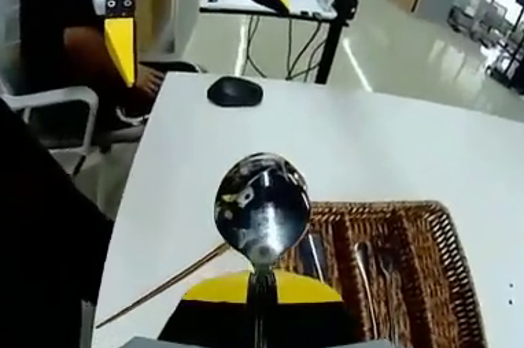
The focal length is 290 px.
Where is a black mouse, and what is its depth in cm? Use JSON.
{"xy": [235, 92], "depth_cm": 50.9}
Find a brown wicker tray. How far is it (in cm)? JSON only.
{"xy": [461, 303], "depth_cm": 26.5}
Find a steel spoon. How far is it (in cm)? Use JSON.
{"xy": [261, 211], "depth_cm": 13.4}
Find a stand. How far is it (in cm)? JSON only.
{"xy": [329, 51], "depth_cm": 74.4}
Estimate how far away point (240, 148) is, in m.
0.448
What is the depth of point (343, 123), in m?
0.522
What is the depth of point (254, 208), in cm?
13.5
